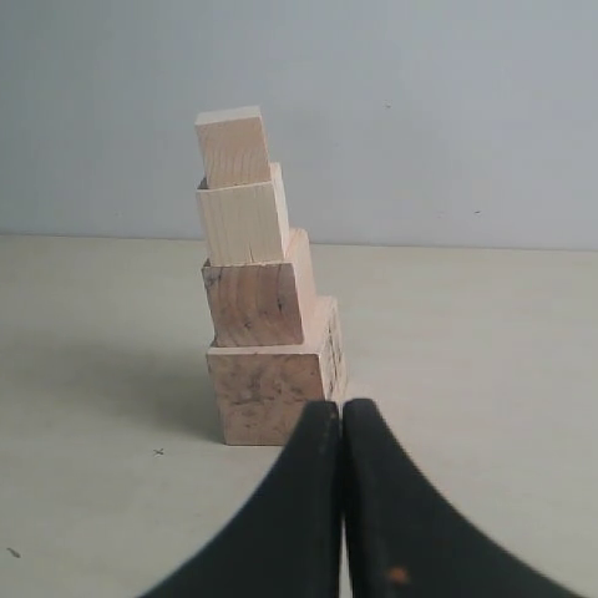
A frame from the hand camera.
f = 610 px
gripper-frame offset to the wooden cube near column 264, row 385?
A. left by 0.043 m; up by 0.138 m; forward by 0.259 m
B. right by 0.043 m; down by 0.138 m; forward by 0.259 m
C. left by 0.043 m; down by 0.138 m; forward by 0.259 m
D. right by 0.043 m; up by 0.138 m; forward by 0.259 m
C.
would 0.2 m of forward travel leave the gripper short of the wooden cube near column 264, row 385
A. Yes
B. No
A.
